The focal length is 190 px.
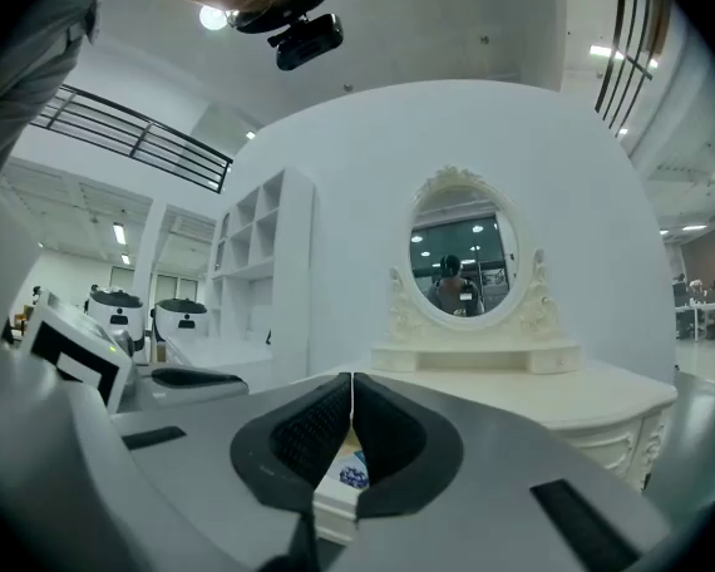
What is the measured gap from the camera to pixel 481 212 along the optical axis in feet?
2.280

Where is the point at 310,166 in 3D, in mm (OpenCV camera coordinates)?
(-365, -935, 1297)

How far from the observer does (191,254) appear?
365.9cm

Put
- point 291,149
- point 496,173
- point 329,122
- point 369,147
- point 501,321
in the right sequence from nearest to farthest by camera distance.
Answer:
point 501,321
point 496,173
point 369,147
point 329,122
point 291,149

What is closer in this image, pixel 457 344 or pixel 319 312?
pixel 457 344

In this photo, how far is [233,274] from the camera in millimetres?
1216

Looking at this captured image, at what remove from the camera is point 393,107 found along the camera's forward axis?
0.985 m

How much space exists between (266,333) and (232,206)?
3.700ft

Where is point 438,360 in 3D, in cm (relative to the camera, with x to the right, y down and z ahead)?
(28.6, 26.4, 61.7)

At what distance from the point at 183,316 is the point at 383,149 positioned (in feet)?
7.067

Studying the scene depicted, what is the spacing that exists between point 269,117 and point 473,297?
16.901 feet

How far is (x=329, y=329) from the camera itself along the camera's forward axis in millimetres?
995

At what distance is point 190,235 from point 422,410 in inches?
168.25

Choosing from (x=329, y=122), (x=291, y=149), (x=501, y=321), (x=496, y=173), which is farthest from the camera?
(x=291, y=149)

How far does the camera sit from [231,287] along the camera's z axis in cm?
129.9

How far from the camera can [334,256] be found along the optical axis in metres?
1.042

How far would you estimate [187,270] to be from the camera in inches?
170.38

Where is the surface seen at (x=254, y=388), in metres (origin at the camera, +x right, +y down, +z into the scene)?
(-0.466, 0.466, 0.733)

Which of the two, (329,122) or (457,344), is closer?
(457,344)

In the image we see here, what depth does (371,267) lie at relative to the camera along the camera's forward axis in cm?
91.1

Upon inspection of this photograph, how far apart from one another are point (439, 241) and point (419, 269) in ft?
0.493

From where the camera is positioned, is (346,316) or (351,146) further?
(351,146)

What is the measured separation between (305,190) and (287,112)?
3972 millimetres
